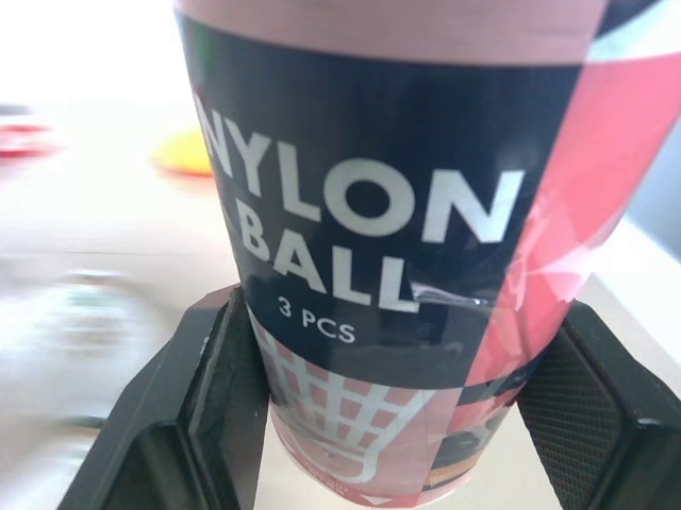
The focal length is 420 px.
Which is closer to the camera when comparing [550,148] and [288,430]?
[550,148]

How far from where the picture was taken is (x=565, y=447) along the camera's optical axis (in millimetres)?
67

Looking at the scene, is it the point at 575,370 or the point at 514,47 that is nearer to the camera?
the point at 514,47

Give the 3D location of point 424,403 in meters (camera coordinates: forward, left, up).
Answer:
(0.061, -0.012, -0.022)

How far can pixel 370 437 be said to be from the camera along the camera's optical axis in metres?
0.067

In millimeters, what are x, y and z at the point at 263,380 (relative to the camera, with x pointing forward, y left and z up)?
(76, 14, -23)

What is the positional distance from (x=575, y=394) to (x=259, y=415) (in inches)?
2.05

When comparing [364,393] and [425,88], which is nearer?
[425,88]

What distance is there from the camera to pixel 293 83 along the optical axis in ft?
0.141

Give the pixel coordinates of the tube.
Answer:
(403, 256)

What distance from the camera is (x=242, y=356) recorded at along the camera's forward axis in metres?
0.066

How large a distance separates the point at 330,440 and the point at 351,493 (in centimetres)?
2.0

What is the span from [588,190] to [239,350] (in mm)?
54

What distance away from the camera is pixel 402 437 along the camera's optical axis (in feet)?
0.218

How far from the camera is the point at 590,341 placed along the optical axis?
0.066 metres

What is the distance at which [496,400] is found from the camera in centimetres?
6.7

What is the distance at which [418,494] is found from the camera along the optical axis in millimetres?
81
